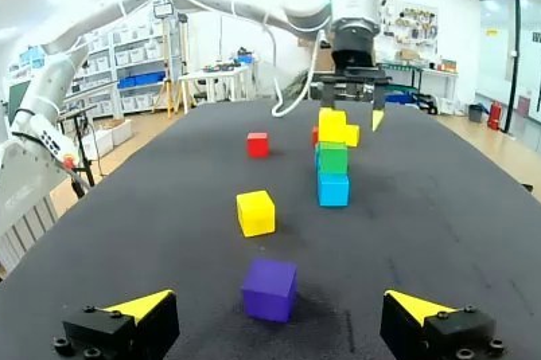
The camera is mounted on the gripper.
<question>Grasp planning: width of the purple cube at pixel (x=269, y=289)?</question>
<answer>About 0.033 m</answer>
